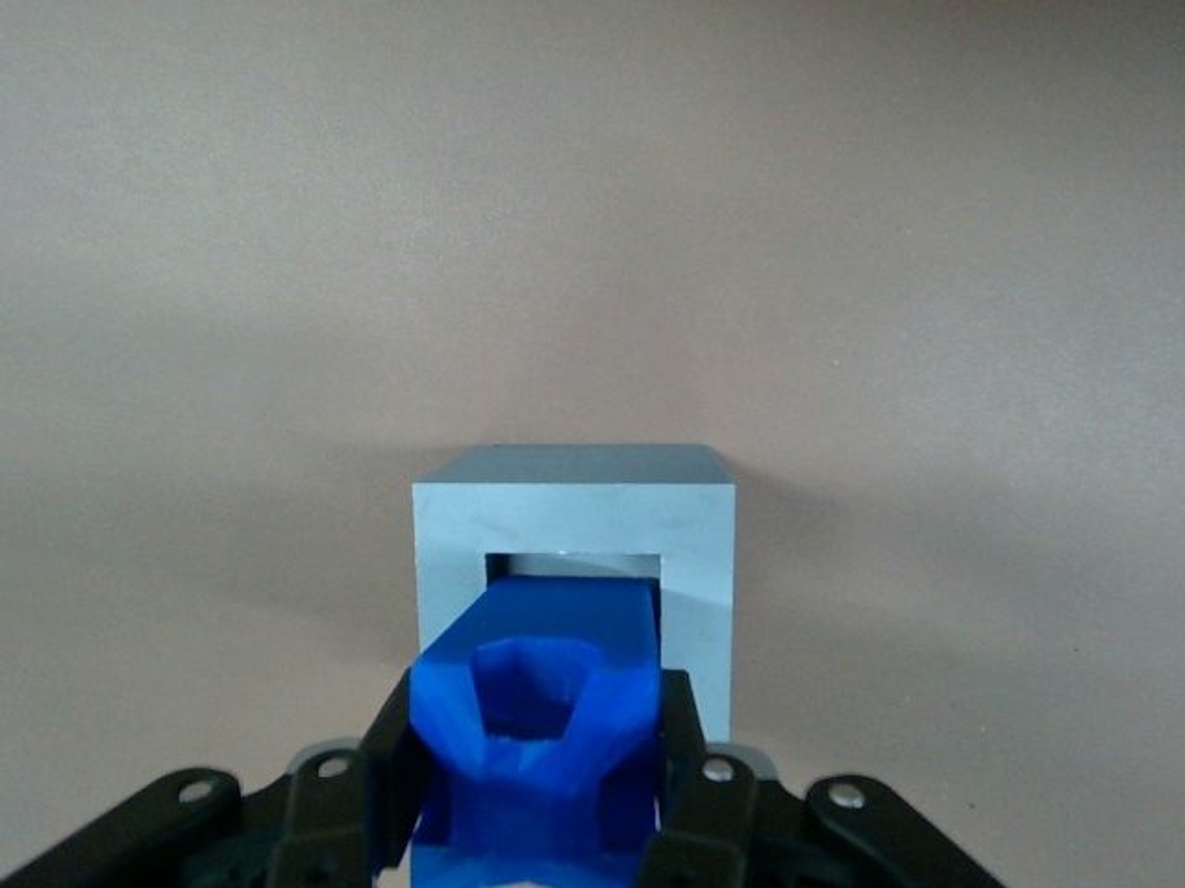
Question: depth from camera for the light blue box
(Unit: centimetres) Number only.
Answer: 19.6

